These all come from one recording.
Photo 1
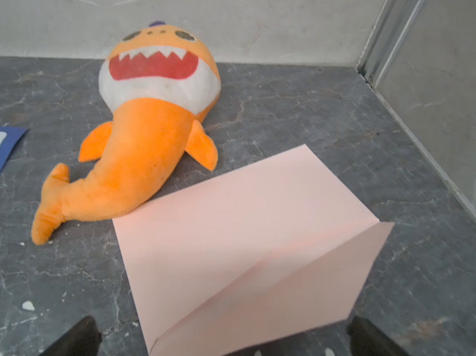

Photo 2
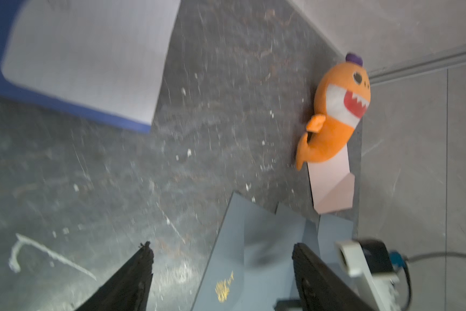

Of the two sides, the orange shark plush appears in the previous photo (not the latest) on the left.
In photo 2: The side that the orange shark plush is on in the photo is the right.
